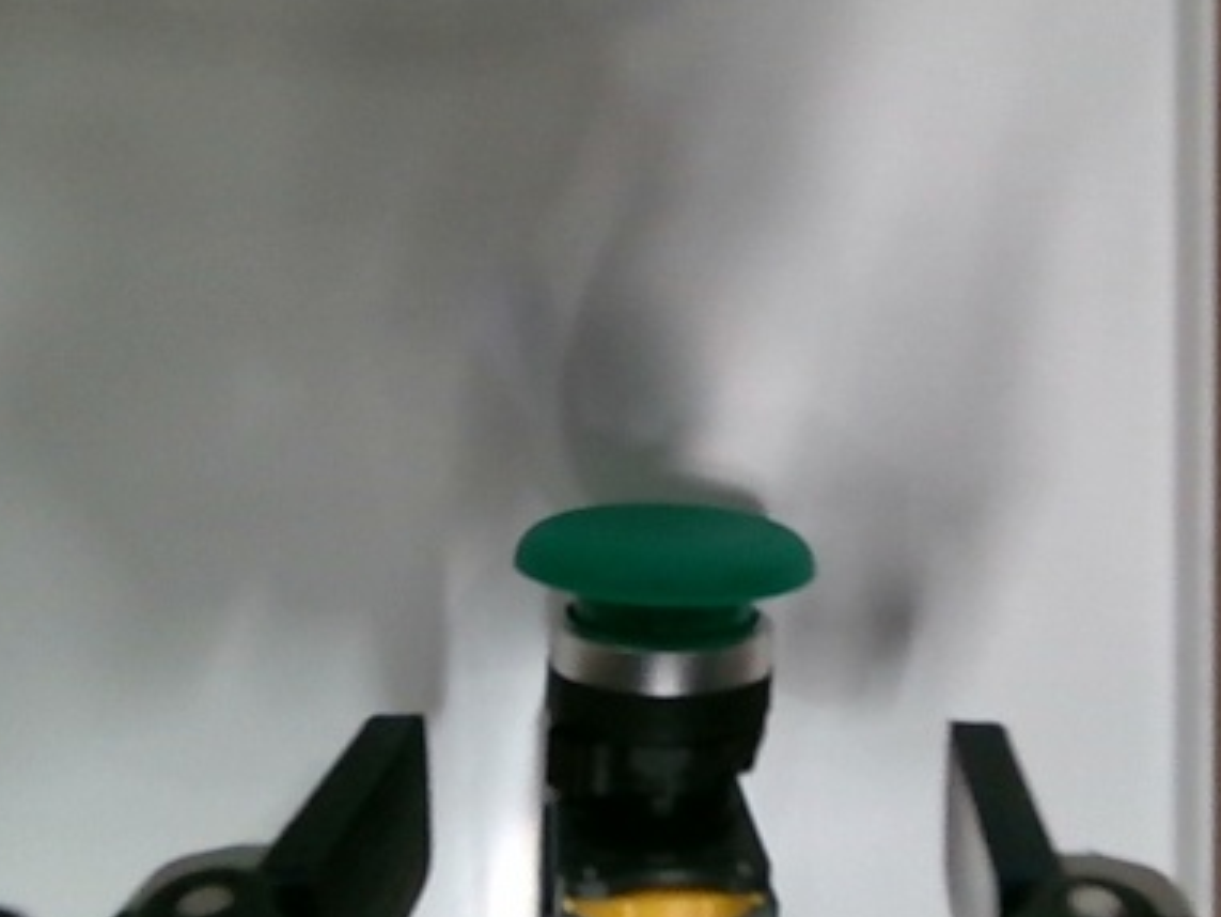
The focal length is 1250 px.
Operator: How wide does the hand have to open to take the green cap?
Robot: 1.9 cm
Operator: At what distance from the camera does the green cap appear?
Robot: 15.4 cm
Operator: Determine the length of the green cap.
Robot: 3.6 cm
